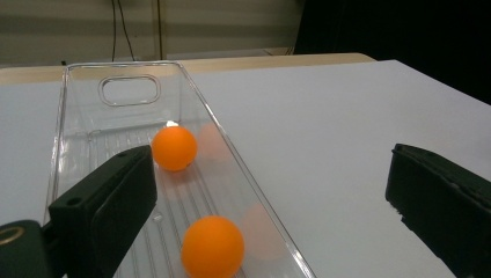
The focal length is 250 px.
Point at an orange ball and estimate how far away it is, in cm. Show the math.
Location: (212, 251)
Opposite edges: (182, 246), (243, 246)
Apparent size = 243 - 182 = 61 px
True size ~ 3.7 cm
Depth = focal length * true size / apparent size = 250 * 3.7 / 61 = 15.2 cm
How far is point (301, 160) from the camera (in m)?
0.279
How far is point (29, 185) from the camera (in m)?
0.202
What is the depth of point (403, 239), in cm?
21.9
